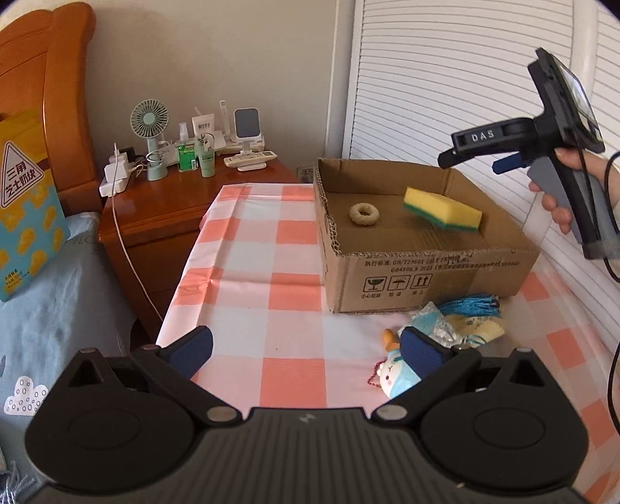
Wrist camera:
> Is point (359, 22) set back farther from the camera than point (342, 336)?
yes
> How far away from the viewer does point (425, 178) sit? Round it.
45 cm
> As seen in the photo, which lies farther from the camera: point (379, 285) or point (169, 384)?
point (379, 285)
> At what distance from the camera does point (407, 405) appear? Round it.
6 cm
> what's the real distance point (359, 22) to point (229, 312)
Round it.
99 cm
